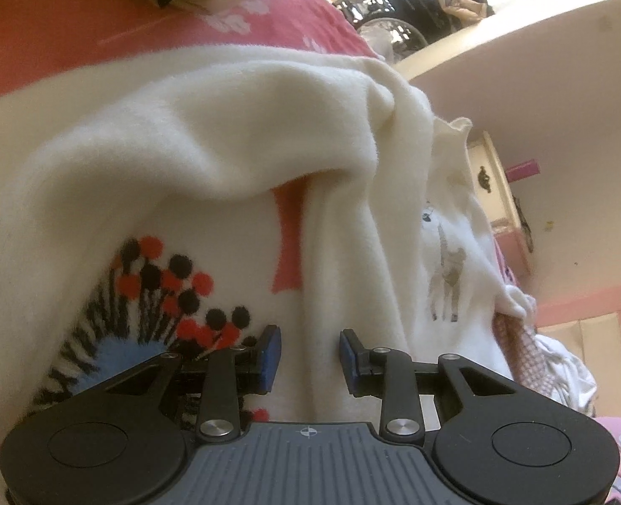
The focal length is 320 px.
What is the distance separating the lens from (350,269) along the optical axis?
0.166 meters

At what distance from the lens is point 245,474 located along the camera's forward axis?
4.8cm

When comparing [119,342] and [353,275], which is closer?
[119,342]

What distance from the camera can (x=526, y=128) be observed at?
1204 mm

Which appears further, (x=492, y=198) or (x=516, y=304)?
(x=492, y=198)

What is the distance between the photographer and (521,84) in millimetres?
1079

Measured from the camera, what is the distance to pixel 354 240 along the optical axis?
169 mm

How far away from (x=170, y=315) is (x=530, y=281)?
4.981 ft

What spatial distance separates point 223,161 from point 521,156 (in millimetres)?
1695

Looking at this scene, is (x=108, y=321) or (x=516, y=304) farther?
(x=516, y=304)

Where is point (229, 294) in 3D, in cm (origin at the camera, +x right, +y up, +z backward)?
(-3.7, -1.9, -14.2)

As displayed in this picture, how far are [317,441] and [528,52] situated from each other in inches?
64.39

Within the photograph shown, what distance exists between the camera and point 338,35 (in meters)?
0.331

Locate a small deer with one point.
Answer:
(448, 275)

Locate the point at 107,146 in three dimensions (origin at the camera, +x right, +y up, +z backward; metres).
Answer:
(-0.059, 0.032, -0.076)

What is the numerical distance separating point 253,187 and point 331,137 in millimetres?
45

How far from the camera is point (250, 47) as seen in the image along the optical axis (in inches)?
7.25

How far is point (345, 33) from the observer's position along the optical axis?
1.140ft
